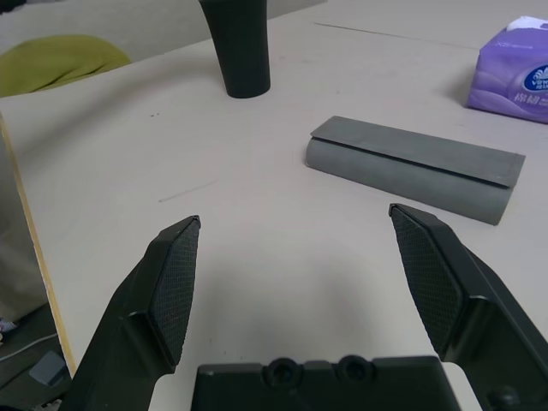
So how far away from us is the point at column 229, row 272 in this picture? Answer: Roughly 229mm
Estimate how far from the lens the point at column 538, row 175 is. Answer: Roughly 267mm
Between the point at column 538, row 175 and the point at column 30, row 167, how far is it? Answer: Roughly 500mm
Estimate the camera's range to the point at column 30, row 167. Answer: Roughly 378mm
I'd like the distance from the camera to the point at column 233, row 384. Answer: Roughly 61mm
